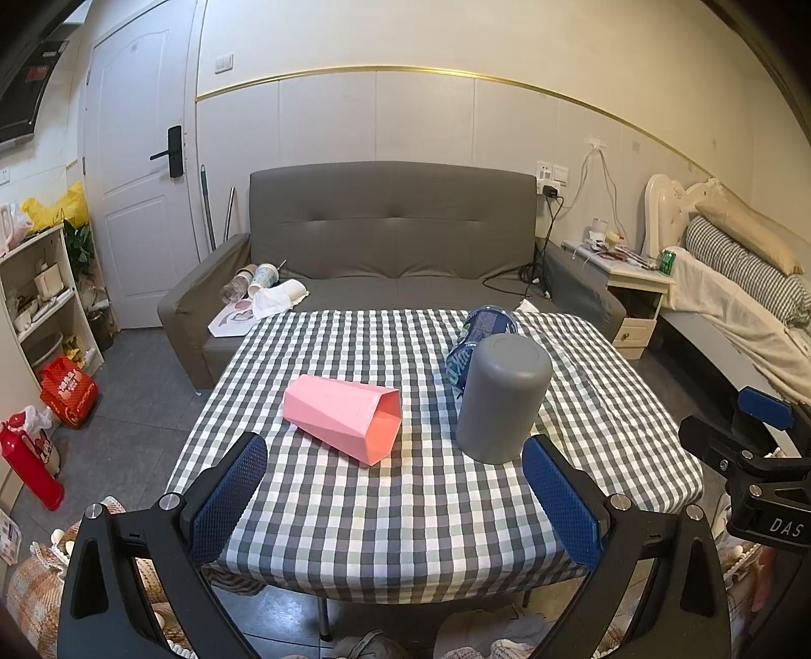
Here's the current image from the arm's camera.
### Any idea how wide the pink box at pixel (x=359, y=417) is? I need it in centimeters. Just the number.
5.7

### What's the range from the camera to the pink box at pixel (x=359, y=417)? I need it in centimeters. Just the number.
23.3

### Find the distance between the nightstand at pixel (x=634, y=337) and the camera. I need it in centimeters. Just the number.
116.6

